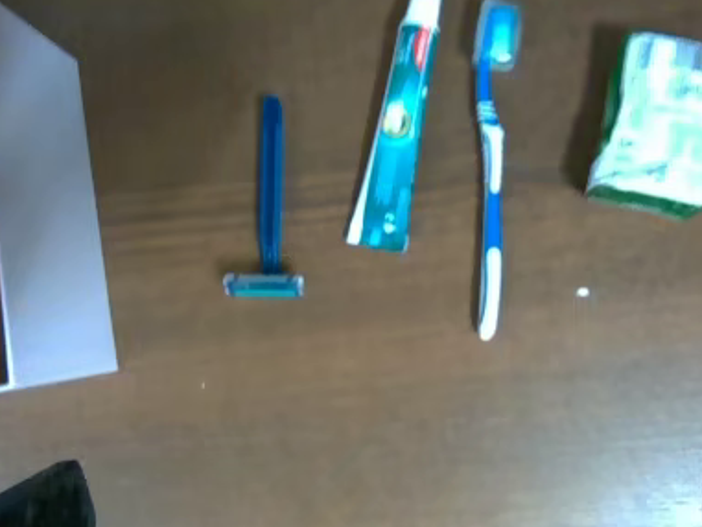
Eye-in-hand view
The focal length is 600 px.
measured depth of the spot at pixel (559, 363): 32.5 centimetres
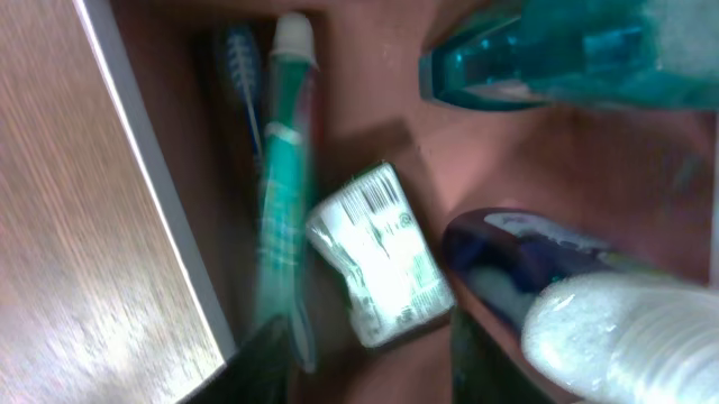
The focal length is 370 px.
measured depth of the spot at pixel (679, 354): 9.9 centimetres
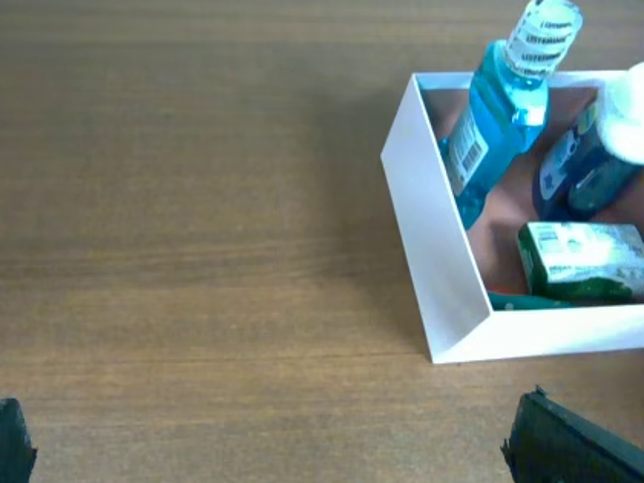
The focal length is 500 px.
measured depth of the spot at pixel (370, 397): 34.3 centimetres
